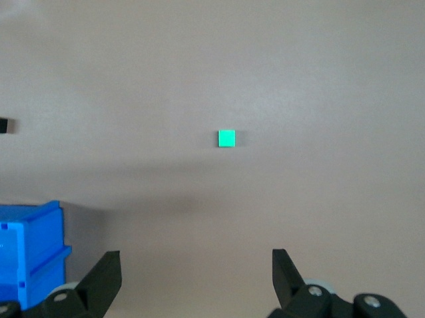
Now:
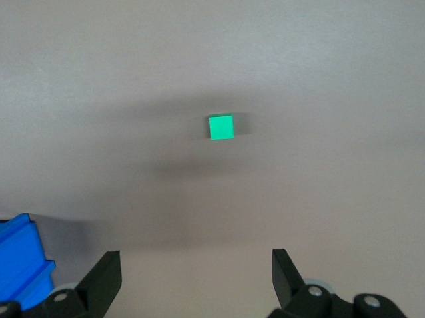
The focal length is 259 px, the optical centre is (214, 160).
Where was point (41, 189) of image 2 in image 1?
[75, 180]
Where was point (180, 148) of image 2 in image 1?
[193, 153]
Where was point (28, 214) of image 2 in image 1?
[58, 201]
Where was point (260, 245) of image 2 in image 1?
[249, 236]
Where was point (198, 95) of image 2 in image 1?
[211, 115]
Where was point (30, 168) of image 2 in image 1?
[70, 161]
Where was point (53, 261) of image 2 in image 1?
[70, 247]
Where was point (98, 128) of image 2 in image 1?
[133, 133]
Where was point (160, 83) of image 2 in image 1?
[185, 105]
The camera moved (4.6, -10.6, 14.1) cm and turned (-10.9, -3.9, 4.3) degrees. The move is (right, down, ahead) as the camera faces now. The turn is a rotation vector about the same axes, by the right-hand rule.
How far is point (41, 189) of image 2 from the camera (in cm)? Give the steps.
In image 1: (75, 180)
Lens distortion: small
Corrected for the turn = (75, 180) rotated by (10.9, 3.9, -4.3) degrees = (97, 140)
Disparity in x = 97 - 41 = 56 px
Pixels from centre = 97 - 214 = -117 px
Depth = (focal length * move right - pixels from centre * move ahead) / disparity = (259 * 4.6 - (-117) * 14.1) / 56 = (1191.4 - (-1649.7)) / 56 = 2841.1 / 56 = 50.7 cm
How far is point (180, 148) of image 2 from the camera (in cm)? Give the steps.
In image 1: (193, 153)
Lens distortion: small
Corrected for the turn = (193, 153) rotated by (10.9, 3.9, -4.3) degrees = (208, 104)
Disparity in y = 104 - 148 = -44 px
Pixels from centre = 104 - 160 = -56 px
Depth = (focal length * move down - pixels from centre * move ahead) / disparity = (259 * (-10.6) - (-56) * 14.1) / (-44) = (-2745.4 - (-789.6)) / (-44) = -1955.8 / (-44) = 44.4 cm
